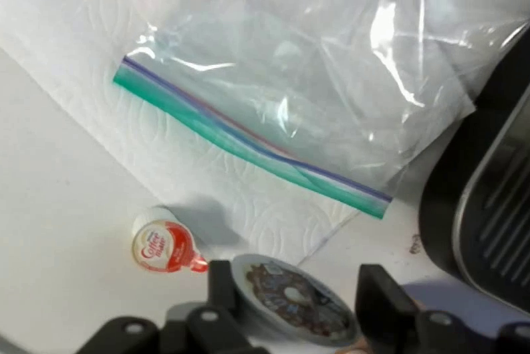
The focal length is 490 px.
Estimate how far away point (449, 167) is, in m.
0.311
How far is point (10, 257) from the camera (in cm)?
28.2
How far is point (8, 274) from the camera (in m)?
0.285
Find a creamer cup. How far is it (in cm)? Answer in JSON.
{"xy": [160, 245], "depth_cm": 27.1}
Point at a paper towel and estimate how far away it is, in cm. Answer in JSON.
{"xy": [55, 47], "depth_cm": 24.8}
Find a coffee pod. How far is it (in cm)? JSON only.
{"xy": [298, 302], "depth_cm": 16.7}
